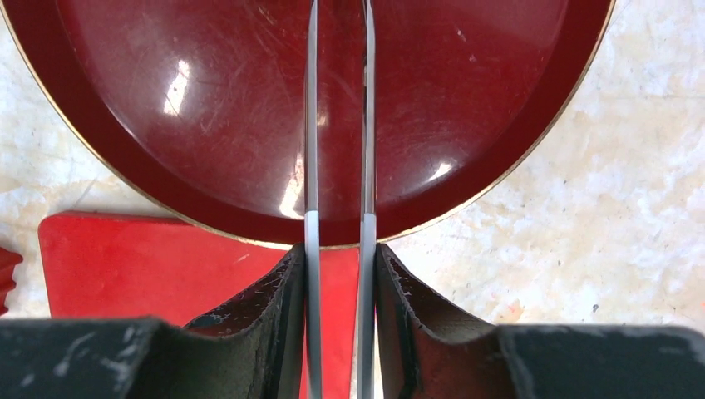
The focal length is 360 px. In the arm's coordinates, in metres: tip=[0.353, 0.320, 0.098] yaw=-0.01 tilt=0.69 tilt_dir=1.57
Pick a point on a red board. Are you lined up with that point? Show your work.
Red board: at (133, 266)
Spot straight below the gripper: (346, 214)
Error right in the picture ≈ -0.136 m
Error up in the picture ≈ -0.035 m
Picture right, in the arm's axes = (cos(yaw), sin(yaw)) = (cos(-0.01), sin(-0.01)) = (1.000, -0.010)
Picture up, in the arm's axes = (-sin(yaw), cos(yaw)) = (0.010, 1.000)
Move = error right × picture right + error up × picture up = -0.136 × (1.000, -0.010) + (-0.035) × (0.010, 1.000) = (-0.136, -0.034) m
New position = tip + move = (0.353, 0.320) + (-0.136, -0.034) = (0.217, 0.286) m
Length of the move = √((-0.136)² + (-0.034)²) = 0.140 m
Lined up (within 0.02 m)? 0.140 ≥ 0.02, so no
